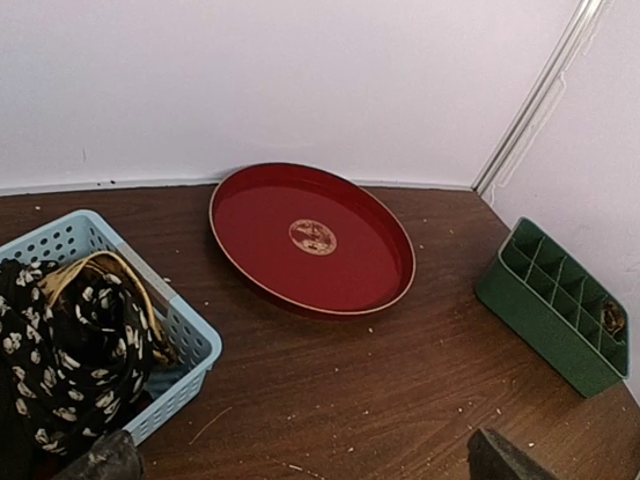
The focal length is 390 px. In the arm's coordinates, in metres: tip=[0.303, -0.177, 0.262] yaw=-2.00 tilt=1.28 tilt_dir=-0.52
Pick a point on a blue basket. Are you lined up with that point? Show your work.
Blue basket: at (80, 234)
Spot straight below the gripper: below the picture
Error right in the picture ≈ -0.185 m
Error up in the picture ≈ 0.242 m
Picture right, in the arm's axes = (cos(yaw), sin(yaw)) = (cos(-2.00), sin(-2.00)) = (-0.416, -0.909)
Picture up, in the arm's axes = (-sin(yaw), cos(yaw)) = (0.909, -0.416)
Move = error right · picture right + error up · picture up = -0.185 · (-0.416, -0.909) + 0.242 · (0.909, -0.416) = (0.297, 0.067) m
New position = tip + move = (0.303, -0.177) + (0.297, 0.067) = (0.600, -0.110) m
Distance to move = √(0.297² + 0.067²) = 0.304 m
Lined up (within 0.02 m)? 0.304 ≥ 0.02, so no
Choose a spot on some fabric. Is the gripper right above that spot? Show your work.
Fabric: at (75, 332)
Spot straight below the gripper: below the picture
Error right in the picture ≈ -0.144 m
Error up in the picture ≈ 0.132 m
Picture right, in the arm's axes = (cos(yaw), sin(yaw)) = (cos(-2.00), sin(-2.00)) = (-0.416, -0.909)
Picture up, in the arm's axes = (-sin(yaw), cos(yaw)) = (0.909, -0.416)
Move = error right · picture right + error up · picture up = -0.144 · (-0.416, -0.909) + 0.132 · (0.909, -0.416) = (0.180, 0.076) m
New position = tip + move = (0.303, -0.177) + (0.180, 0.076) = (0.483, -0.101) m
Distance to move = √(0.180² + 0.076²) = 0.195 m
Lined up (within 0.02 m)? 0.195 ≥ 0.02, so no
